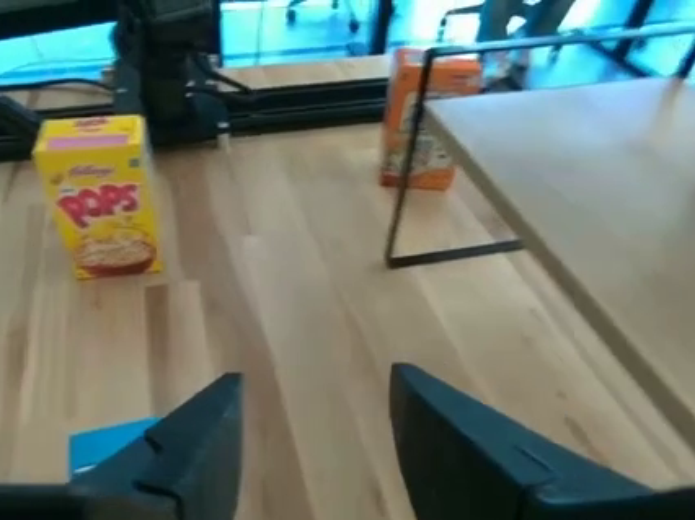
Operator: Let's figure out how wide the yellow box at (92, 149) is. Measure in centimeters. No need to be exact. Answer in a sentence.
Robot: The yellow box at (92, 149) has a width of 7cm.
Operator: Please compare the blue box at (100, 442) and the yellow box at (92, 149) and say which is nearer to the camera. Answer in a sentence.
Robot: In this photo, of the blue box at (100, 442) and the yellow box at (92, 149), the one closer to the camera is the blue box.
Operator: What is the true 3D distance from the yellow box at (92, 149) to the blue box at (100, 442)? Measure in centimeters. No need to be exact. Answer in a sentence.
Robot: The vector from the yellow box at (92, 149) to the blue box at (100, 442) has a length of 23cm.
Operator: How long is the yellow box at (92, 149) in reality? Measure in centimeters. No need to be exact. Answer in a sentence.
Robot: End to end, the yellow box at (92, 149) spans about 13cm.
